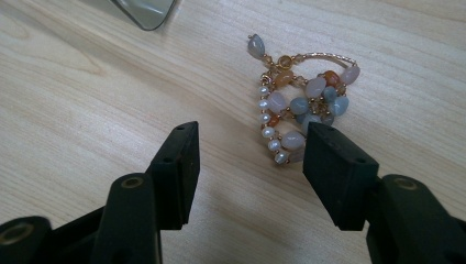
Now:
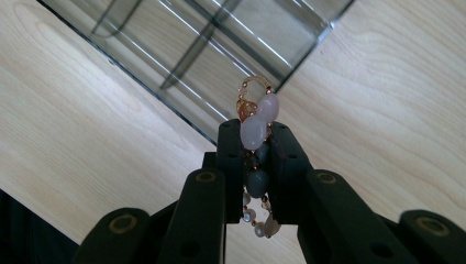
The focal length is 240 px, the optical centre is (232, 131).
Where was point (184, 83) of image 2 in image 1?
out of view
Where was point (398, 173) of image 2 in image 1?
[429, 23]
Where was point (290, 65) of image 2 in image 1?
out of view
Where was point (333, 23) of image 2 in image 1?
out of view
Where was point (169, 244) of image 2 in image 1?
on the gripper
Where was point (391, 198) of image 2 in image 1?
[433, 66]
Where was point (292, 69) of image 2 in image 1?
out of view
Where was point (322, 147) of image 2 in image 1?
[297, 17]
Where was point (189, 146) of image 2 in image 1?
[105, 69]
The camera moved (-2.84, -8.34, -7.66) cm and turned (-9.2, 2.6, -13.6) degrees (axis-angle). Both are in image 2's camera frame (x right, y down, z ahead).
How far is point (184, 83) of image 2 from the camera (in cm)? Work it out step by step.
Same point in image 1: out of view, so can't triangulate
Depth ≈ 18.9 cm
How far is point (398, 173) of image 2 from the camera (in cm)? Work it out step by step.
Same point in image 1: (429, 23)
Lens distortion: small
With the camera's turn undone = (429, 23) rotated by (9.2, -2.6, 13.6) degrees = (449, 30)
Shift in y = 30 - 173 = -143 px
Pixels from centre = 30 - 131 = -101 px
Depth = (focal length × move down - pixels from centre × move ahead) / shift = (240 × (-8.34) - (-101) × (-7.66)) / (-143) = (-2001.6 - 773.66) / (-143) = -2775.26 / (-143) = 19.4 cm
